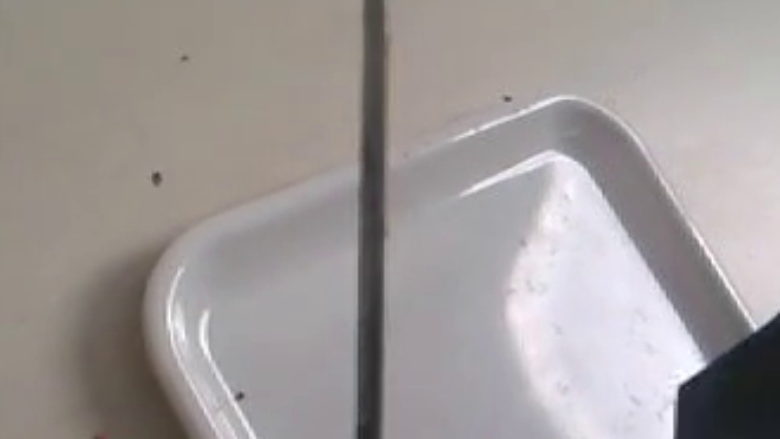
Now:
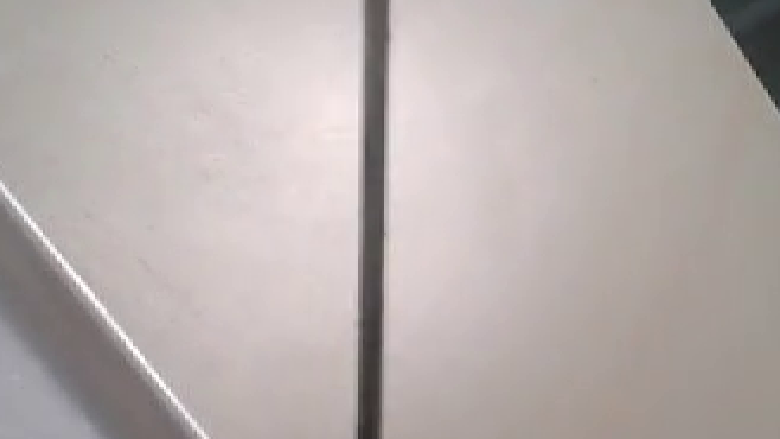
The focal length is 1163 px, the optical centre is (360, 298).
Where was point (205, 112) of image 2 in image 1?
out of view
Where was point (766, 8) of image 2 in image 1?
out of view
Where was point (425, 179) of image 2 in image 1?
out of view
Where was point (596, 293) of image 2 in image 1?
out of view
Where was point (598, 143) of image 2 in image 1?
out of view
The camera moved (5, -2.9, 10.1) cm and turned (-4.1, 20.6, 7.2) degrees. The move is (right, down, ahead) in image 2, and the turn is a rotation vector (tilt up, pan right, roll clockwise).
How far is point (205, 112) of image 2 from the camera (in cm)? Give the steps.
Match in image 1: out of view, so can't triangulate
Depth by eye: about 37.0 cm
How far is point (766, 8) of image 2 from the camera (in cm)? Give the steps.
Match in image 1: out of view, so can't triangulate
Depth by eye: about 186.9 cm
